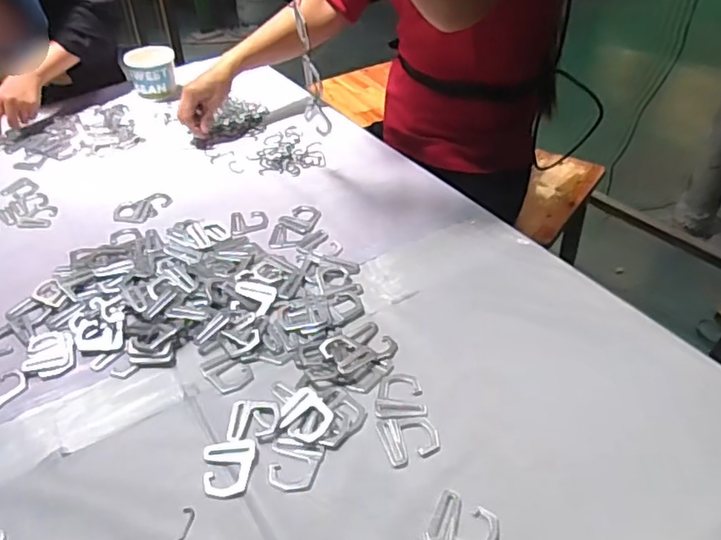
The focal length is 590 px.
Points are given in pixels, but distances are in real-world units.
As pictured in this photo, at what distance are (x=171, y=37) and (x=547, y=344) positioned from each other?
1.476m

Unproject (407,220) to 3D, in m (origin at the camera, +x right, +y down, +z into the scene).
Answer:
(0.062, -0.066, 0.788)

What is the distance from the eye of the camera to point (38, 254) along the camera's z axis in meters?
0.757

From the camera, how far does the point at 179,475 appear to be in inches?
20.26

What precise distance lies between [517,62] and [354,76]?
0.725 meters

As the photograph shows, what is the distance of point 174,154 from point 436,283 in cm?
51.5

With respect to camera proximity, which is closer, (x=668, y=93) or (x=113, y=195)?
(x=113, y=195)

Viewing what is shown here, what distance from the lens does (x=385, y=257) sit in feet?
2.422

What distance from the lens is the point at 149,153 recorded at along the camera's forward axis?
957 millimetres

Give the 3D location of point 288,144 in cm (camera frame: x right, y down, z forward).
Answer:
(-11.9, -20.6, 95.7)

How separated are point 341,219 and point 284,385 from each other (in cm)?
28.6

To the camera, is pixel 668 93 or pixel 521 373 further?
pixel 668 93

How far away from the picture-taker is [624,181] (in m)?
2.121

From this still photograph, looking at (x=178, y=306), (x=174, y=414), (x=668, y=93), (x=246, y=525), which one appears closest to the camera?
(x=246, y=525)

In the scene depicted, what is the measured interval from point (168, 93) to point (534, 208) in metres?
0.711

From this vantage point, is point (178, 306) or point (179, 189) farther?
point (179, 189)

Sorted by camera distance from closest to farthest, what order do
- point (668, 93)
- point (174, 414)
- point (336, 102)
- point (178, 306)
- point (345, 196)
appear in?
1. point (174, 414)
2. point (178, 306)
3. point (345, 196)
4. point (336, 102)
5. point (668, 93)

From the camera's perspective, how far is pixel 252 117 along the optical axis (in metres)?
1.032

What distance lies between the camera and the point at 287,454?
20.75 inches

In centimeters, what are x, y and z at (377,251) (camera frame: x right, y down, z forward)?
(2.1, -2.4, 74.7)

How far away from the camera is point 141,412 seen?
573 mm

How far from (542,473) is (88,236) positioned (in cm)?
63.2

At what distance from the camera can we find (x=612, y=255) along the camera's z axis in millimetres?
1868
